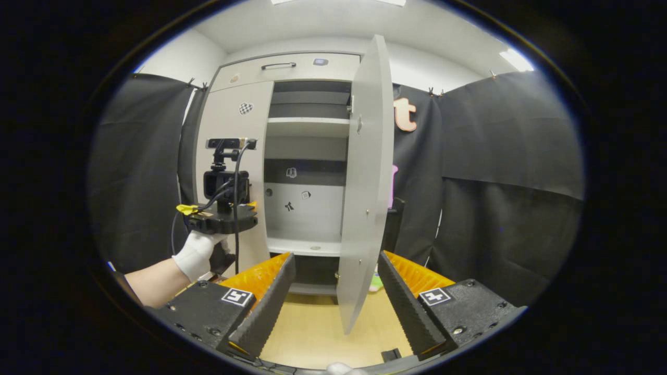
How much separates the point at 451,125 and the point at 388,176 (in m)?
1.169

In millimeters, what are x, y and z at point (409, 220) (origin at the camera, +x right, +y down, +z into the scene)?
(533, 232, 1093)

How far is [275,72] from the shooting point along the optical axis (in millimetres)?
378

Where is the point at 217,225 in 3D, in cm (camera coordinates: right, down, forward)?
(-17.0, 5.6, 19.3)

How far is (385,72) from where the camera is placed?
158mm

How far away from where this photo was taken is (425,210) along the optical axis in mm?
1079

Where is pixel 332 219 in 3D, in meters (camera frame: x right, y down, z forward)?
(-0.012, 0.160, 0.828)

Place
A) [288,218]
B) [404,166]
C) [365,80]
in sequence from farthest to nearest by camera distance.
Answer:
[404,166], [288,218], [365,80]

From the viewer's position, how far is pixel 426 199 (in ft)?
3.497

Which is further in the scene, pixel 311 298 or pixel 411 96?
pixel 411 96

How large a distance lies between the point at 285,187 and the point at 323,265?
46.4cm

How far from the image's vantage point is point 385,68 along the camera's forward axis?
156 mm

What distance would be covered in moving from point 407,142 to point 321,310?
1.197 meters

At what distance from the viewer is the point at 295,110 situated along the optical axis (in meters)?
0.687

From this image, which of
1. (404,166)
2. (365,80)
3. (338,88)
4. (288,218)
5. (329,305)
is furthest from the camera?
(404,166)

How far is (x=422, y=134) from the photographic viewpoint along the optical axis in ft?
3.278

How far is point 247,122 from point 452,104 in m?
1.311

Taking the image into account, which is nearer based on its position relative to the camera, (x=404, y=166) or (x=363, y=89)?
(x=363, y=89)

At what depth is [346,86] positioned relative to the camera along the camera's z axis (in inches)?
17.64

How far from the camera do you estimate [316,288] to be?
1.922 feet

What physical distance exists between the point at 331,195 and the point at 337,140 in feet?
0.975

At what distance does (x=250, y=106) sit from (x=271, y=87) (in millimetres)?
91

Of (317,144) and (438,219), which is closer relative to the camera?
(317,144)
